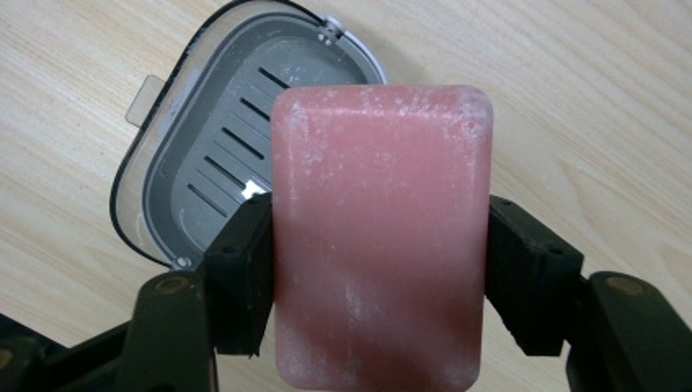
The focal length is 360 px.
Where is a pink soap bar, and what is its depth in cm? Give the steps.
Pixel: (381, 147)
Opposite edges: (276, 238), (485, 238)
Size in the image = 485 - 276 = 209 px
True size ≈ 4.9 cm
Depth = focal length * true size / size in the image = 360 * 4.9 / 209 = 8.4 cm
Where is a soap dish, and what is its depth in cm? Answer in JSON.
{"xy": [265, 48], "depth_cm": 16.0}
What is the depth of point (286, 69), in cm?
16.0
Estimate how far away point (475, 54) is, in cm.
18.9
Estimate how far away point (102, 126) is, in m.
0.19
